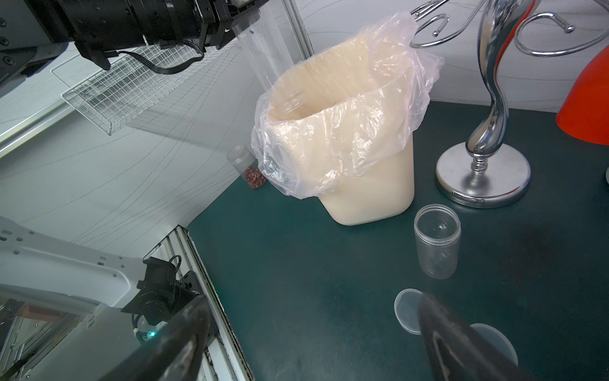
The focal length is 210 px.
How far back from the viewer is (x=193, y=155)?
66.7 centimetres

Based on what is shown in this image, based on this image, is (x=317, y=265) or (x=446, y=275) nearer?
(x=446, y=275)

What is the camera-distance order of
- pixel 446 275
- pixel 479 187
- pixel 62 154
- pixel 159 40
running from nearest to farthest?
pixel 159 40 < pixel 446 275 < pixel 479 187 < pixel 62 154

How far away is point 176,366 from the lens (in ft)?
0.261

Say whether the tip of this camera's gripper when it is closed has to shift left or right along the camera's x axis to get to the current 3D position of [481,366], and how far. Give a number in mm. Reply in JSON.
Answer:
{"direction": "right", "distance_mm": 49}

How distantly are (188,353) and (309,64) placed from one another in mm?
435

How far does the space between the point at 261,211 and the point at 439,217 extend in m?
0.444

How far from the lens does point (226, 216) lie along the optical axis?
25.41 inches

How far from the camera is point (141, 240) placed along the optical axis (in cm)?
64.7

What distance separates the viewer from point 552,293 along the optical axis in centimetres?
28.1

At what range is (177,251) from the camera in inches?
24.28

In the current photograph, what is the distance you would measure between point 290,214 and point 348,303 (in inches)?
9.76

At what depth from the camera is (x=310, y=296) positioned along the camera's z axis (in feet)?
1.315

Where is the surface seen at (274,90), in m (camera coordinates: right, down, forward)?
(-0.064, -0.152, 0.364)

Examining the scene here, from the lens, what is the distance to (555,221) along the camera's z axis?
329 millimetres

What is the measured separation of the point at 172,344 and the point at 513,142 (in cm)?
60.5

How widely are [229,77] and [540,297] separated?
818 mm

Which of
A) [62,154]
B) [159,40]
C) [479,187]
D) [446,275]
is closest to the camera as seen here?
[159,40]

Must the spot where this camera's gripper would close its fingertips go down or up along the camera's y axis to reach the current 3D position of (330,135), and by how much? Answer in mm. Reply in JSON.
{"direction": "up", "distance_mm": 108}

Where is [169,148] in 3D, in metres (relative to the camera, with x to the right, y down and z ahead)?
(-0.414, -0.100, 0.615)

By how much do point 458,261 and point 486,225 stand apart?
0.265 ft

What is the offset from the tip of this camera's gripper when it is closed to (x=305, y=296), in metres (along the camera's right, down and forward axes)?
(-0.013, 0.145, 0.309)

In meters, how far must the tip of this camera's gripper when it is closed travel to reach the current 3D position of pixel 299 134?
0.204

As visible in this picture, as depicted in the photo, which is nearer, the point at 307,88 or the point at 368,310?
the point at 368,310

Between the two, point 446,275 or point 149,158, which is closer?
point 446,275

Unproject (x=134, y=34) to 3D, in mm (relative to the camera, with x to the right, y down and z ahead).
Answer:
(-192, -151, 229)

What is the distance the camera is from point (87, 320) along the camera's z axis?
1.925 feet
